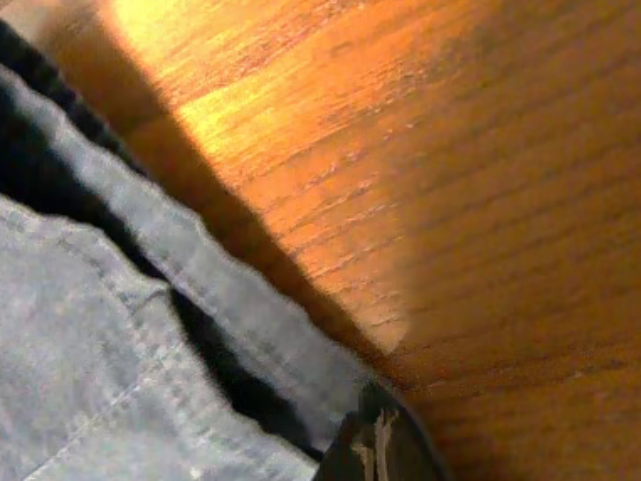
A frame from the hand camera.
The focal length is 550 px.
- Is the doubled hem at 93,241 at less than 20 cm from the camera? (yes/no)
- Yes
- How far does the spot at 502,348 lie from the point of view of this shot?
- 8.4 cm.
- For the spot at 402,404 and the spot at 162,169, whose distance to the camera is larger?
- The spot at 162,169 is more distant.
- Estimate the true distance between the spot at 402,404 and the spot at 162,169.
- approx 6.8 cm
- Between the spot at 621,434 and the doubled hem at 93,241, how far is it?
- 11.1 cm
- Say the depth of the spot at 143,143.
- That's 11.9 cm.
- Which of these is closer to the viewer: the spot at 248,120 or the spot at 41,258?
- Should be the spot at 248,120.
